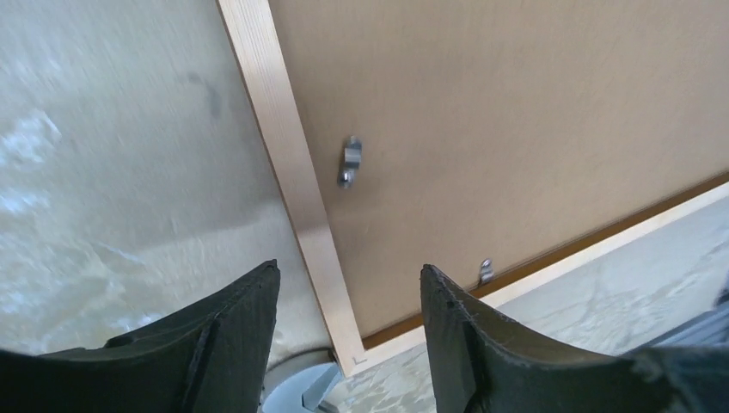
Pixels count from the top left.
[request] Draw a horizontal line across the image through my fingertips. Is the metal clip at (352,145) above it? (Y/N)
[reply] Y
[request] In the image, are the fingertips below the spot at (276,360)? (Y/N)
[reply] N
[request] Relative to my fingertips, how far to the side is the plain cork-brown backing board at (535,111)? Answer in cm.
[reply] 9.3 centimetres to the right
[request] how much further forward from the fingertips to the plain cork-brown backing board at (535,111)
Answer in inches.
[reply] 3.2 inches
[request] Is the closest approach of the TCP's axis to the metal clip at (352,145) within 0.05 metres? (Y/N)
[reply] Y
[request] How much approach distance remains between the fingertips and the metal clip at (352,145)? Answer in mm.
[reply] 46 millimetres
